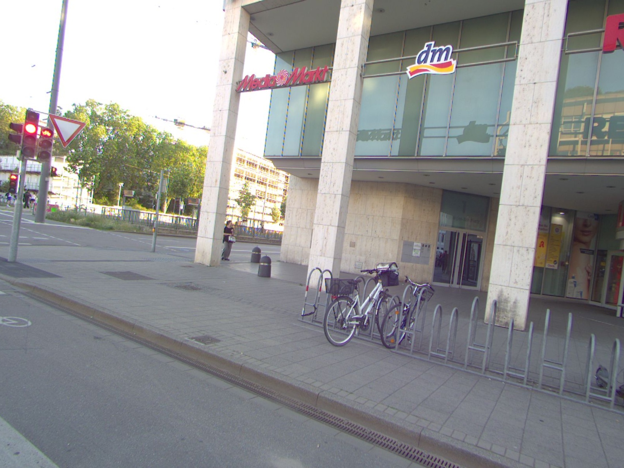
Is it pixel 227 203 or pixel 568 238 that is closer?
pixel 227 203

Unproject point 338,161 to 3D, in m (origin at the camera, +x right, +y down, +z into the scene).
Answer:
(0.78, -2.06, 11.47)

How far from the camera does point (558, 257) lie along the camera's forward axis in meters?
17.8

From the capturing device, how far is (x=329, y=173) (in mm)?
11554

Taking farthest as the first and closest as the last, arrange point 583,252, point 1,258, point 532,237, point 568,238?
1. point 568,238
2. point 583,252
3. point 1,258
4. point 532,237

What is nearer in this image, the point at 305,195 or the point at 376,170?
the point at 376,170

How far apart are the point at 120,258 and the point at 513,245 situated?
472 inches

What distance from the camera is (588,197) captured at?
1432 centimetres

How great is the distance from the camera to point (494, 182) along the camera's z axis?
1400 centimetres

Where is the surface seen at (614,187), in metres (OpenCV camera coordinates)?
(9.68, -1.42, 12.23)

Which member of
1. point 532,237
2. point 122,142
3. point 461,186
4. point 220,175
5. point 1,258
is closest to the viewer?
point 532,237

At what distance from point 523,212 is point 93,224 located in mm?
26649

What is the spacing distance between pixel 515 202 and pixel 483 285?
9.43 metres

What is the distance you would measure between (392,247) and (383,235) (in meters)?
0.61

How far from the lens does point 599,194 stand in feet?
44.4

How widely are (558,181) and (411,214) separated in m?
5.71

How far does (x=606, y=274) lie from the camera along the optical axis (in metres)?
17.5

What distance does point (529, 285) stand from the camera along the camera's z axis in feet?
28.2

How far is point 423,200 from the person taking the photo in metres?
16.8

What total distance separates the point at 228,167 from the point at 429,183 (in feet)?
26.8

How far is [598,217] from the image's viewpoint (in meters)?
18.2

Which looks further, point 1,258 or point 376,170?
point 376,170

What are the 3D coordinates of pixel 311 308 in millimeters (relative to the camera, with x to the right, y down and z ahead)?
(-16, 1588, 8480)
